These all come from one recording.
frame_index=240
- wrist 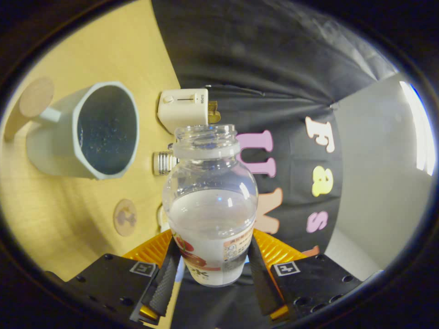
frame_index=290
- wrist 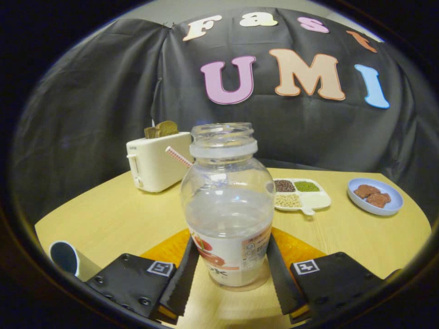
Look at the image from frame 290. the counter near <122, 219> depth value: 11.0 inches
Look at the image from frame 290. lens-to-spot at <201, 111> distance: 30.7 inches
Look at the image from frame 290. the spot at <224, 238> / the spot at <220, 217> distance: 0.7 inches
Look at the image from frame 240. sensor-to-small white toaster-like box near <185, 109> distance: 16.1 inches
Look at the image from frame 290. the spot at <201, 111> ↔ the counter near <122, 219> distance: 27.9 inches
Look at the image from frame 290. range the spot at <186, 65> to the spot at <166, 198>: 35.4 inches
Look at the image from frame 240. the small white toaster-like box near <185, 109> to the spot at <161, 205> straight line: 13.7 inches
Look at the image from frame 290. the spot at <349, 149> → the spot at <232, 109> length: 23.3 inches
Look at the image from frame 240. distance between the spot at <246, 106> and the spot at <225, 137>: 39.8 inches
